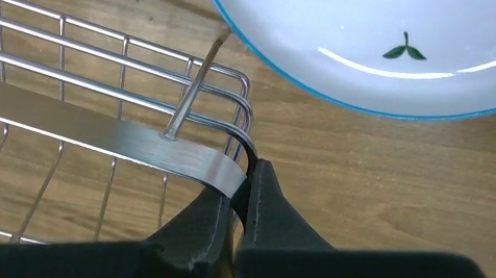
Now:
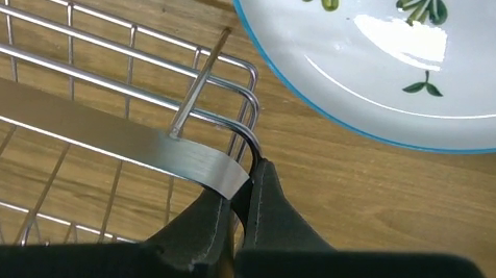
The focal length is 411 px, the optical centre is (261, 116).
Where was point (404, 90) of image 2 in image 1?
[385, 56]
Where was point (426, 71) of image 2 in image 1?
[404, 32]
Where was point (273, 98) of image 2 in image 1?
[253, 84]
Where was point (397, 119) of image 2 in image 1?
[382, 89]
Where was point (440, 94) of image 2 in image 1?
[423, 57]
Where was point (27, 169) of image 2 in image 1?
[17, 191]
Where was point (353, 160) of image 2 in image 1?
[346, 150]
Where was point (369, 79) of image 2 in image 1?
[346, 48]
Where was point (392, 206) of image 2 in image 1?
[396, 203]
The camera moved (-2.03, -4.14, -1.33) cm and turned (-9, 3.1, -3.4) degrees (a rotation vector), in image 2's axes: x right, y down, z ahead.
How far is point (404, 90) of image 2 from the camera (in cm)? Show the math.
Match in image 1: (385, 56)
Lens distortion: small
Without the rotation = (385, 56) rotated by (9, -3.1, 3.4) degrees = (370, -3)
Parallax in y = -3 - 90 = -93 px
Pixels from centre = -3 - 116 = -119 px
Depth = (focal length · move down - pixels from centre · move ahead) / parallax = (411 · (-4.14) - (-119) · (-1.33)) / (-93) = (-1701.54 - 158.27) / (-93) = -1859.81 / (-93) = 20.0 cm
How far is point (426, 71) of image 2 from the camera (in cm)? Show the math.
Match in image 1: (404, 32)
Lens distortion: small
Without the rotation = (404, 32) rotated by (9, -3.1, 3.4) degrees = (392, -27)
Parallax in y = -27 - 71 = -98 px
Pixels from centre = -27 - 116 = -143 px
Depth = (focal length · move down - pixels from centre · move ahead) / parallax = (411 · (-4.14) - (-143) · (-1.33)) / (-98) = (-1701.54 - 190.19) / (-98) = -1891.73 / (-98) = 19.3 cm
